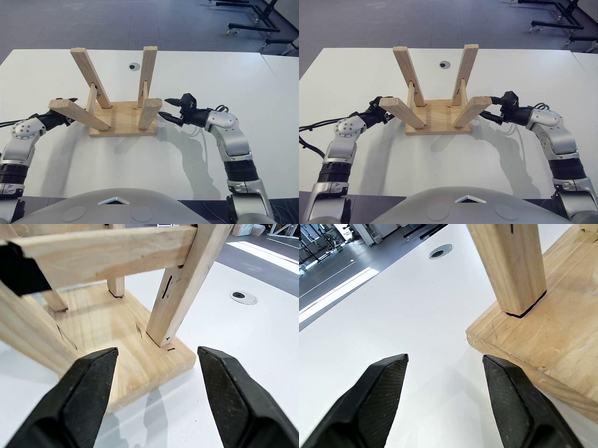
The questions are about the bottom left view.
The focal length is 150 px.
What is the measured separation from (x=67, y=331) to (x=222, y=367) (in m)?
0.237

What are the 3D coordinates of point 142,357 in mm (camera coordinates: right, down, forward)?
(-8, 28, 192)

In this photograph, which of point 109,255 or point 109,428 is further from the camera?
point 109,428

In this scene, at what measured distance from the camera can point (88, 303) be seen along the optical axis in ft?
0.946

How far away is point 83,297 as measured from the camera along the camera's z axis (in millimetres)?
305

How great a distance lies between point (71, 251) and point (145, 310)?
190 millimetres

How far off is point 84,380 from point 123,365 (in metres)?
0.122

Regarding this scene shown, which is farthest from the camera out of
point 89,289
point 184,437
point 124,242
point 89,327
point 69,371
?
point 89,289

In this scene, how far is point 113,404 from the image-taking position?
0.154 metres

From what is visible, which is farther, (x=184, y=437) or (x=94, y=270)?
(x=184, y=437)

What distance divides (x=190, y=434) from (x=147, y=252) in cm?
16.7

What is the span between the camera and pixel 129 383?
0.542 ft

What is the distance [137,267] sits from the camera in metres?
0.112

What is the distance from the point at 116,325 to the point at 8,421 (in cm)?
17.1

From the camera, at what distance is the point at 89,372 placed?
2.61 inches

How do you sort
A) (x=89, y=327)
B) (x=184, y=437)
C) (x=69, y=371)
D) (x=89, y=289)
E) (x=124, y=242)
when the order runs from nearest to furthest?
1. (x=69, y=371)
2. (x=124, y=242)
3. (x=184, y=437)
4. (x=89, y=327)
5. (x=89, y=289)

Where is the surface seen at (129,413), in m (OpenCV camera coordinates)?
(-0.022, 0.084, 0.155)

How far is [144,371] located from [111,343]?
0.071m

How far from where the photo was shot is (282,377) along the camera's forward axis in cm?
18.6

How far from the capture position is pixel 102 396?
0.253 feet

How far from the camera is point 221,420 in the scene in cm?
6.4

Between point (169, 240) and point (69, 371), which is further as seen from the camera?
point (169, 240)

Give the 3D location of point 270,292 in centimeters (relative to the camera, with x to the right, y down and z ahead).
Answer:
(30.7, -11.1, 36.0)
